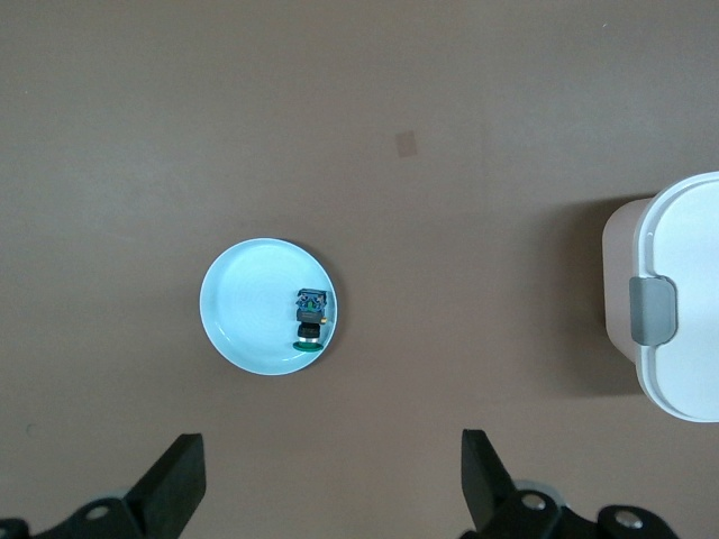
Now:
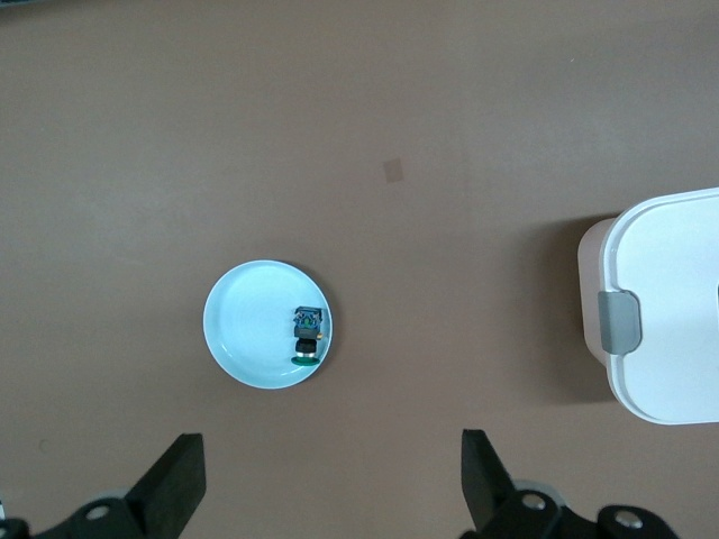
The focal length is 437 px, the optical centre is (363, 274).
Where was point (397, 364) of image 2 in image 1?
[405, 351]
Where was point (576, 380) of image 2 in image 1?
[595, 371]
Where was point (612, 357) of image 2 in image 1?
[643, 349]
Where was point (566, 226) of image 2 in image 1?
[591, 207]
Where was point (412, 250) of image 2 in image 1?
[425, 231]
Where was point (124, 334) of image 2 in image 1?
[115, 314]
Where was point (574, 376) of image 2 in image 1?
[593, 367]
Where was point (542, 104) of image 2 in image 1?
[569, 74]
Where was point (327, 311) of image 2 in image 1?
[332, 294]
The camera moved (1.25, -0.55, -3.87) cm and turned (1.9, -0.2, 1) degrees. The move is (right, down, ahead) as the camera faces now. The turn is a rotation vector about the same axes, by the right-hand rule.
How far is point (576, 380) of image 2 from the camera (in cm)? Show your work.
In image 1: (595, 371)
Lens distortion: small
Corrected for the turn = (595, 371) rotated by (-1.9, 0.2, -1) degrees = (601, 382)
Parallax in x = 601 - 576 = 25 px
Pixels from centre = 601 - 363 = 238 px
Depth = (focal length * move right - pixels from centre * move ahead) / parallax = (437 * 1.25 - 238 * (-3.87)) / 25 = (546.25 - (-921.06)) / 25 = 1467.31 / 25 = 58.7 cm
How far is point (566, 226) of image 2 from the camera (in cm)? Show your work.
In image 1: (591, 207)
Lens distortion: small
Corrected for the turn = (591, 207) rotated by (-1.9, 0.2, -1) degrees = (591, 218)
Parallax in x = 591 - 566 = 25 px
Pixels from centre = 591 - 363 = 228 px
Depth = (focal length * move right - pixels from centre * move ahead) / parallax = (437 * 1.25 - 228 * (-3.87)) / 25 = (546.25 - (-882.36)) / 25 = 1428.61 / 25 = 57.1 cm
